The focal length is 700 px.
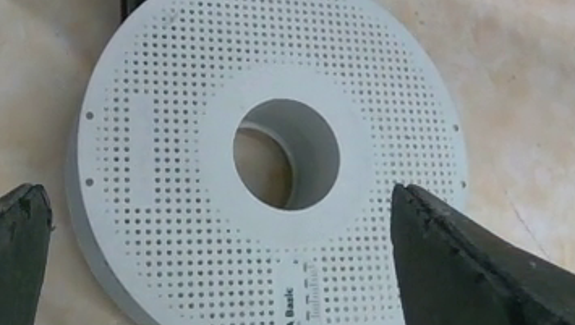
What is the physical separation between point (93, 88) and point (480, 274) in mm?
255

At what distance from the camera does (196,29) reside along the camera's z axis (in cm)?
34.8

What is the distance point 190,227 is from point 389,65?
0.142m

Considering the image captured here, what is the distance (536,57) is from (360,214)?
242mm

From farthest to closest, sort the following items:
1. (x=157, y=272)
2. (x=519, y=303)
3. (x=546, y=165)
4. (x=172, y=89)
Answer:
(x=546, y=165), (x=172, y=89), (x=157, y=272), (x=519, y=303)

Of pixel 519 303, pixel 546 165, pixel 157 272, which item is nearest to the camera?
pixel 519 303

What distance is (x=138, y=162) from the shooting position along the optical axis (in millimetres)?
321

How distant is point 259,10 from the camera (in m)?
0.362

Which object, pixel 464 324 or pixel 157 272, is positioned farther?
pixel 157 272

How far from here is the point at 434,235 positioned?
0.125 meters

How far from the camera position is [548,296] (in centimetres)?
9.5

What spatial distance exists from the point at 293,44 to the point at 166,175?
0.100 metres

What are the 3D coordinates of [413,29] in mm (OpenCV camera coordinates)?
(86, -92, 489)

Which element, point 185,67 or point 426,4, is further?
point 426,4

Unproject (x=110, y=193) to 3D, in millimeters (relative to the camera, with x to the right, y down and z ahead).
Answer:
(-80, 14, 312)

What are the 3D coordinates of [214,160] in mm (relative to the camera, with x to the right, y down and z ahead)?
(-36, -1, 335)

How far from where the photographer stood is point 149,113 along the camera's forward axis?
1.083 feet

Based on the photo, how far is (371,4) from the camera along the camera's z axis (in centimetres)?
38.2

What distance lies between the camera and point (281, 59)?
36.2 cm

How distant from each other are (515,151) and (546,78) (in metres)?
0.069

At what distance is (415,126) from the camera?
37.6 cm

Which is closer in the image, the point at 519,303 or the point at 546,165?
the point at 519,303

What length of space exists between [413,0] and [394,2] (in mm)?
16
